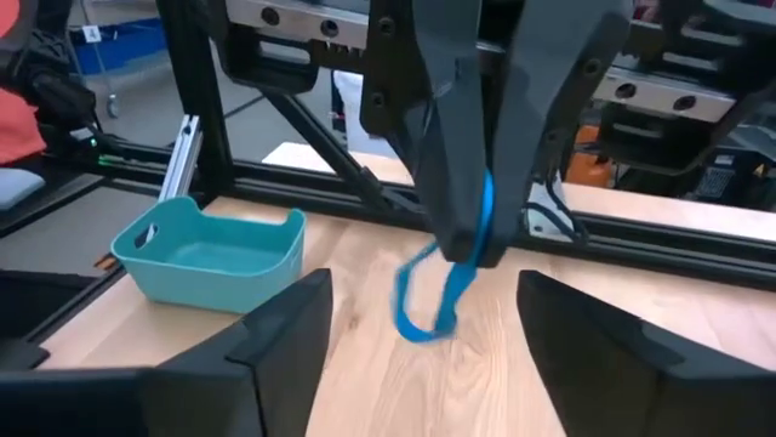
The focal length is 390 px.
side offset from the jaws to the teal basket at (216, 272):
0.147 m to the left
end effector to the teal basket axial:
0.178 m
